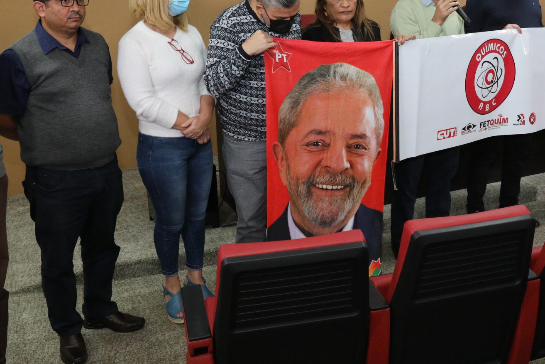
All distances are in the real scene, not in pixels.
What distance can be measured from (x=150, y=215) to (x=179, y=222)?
138 cm

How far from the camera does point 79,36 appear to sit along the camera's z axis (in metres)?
2.70

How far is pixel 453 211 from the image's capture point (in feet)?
14.1

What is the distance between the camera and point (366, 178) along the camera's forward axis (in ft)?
10.5

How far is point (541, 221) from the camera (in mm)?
4073

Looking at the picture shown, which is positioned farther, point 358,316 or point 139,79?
point 139,79

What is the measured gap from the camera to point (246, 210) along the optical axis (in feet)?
10.3

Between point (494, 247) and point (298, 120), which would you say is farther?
point (298, 120)

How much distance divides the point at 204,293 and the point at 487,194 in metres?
2.89

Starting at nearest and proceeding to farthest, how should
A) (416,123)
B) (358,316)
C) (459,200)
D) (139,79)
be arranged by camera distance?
(358,316) < (139,79) < (416,123) < (459,200)

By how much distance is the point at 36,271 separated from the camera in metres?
3.88

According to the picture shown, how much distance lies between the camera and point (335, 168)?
311 centimetres

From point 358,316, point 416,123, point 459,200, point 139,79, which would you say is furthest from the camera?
point 459,200

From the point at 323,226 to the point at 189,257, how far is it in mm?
667

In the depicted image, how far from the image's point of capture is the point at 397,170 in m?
3.53

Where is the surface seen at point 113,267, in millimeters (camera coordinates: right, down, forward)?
(-716, 383, 3127)

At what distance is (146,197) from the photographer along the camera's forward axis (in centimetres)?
487

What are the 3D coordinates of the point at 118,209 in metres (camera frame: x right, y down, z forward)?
(-0.66, 0.11, 2.94)

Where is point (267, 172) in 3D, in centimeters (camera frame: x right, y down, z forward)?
(-2, -5, 304)

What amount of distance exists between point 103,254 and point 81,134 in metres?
0.63

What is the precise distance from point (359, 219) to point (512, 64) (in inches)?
50.2

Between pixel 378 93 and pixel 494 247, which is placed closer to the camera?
pixel 494 247

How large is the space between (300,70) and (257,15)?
315 millimetres
